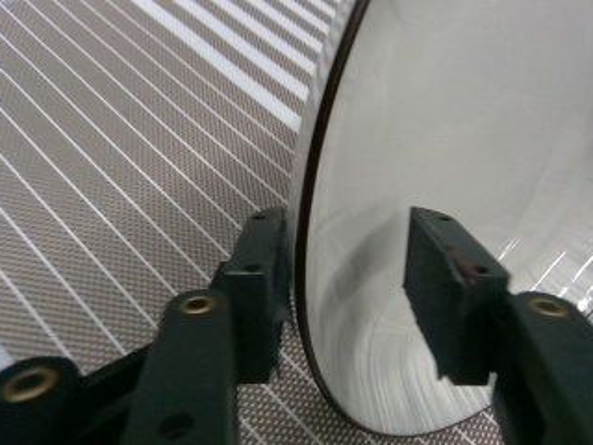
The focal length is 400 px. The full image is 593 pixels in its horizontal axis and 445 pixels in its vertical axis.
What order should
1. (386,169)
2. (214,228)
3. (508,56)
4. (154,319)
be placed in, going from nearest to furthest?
(386,169) < (508,56) < (154,319) < (214,228)

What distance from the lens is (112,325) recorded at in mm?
140

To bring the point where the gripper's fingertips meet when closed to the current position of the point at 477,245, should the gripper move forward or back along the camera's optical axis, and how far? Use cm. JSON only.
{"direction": "back", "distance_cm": 3.2}

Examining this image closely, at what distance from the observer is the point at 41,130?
0.179 m

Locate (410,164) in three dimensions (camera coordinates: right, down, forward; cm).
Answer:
(2.9, -1.5, 10.0)

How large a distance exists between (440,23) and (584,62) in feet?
0.249

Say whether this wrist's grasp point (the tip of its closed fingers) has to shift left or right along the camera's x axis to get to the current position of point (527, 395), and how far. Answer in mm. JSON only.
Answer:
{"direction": "right", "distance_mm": 23}

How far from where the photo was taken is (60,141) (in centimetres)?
17.8

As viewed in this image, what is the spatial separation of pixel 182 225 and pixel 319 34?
6.87 inches

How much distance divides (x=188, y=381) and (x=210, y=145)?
15.4 cm

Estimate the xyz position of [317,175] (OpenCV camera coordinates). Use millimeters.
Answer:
(4, -9, 74)

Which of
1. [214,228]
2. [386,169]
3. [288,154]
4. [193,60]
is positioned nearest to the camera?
[386,169]

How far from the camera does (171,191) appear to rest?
17.5 centimetres

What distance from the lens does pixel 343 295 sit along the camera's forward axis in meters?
0.097

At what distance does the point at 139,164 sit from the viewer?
0.589ft

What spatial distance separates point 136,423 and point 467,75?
11.7cm

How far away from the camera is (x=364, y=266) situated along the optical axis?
100 millimetres

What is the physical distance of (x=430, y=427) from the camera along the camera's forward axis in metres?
0.128

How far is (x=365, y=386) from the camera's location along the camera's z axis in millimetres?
102

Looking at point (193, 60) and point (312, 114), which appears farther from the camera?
point (193, 60)

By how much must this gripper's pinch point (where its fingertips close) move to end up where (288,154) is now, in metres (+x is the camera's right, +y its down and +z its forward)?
(-0.017, -0.041, 0.087)

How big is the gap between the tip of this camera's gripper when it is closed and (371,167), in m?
0.030

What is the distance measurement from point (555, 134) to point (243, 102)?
0.477 ft

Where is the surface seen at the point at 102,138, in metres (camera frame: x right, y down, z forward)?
(-0.087, -0.038, 0.184)

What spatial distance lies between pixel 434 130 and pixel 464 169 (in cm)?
2.8

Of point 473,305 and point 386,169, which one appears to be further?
point 386,169

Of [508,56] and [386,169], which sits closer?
[386,169]
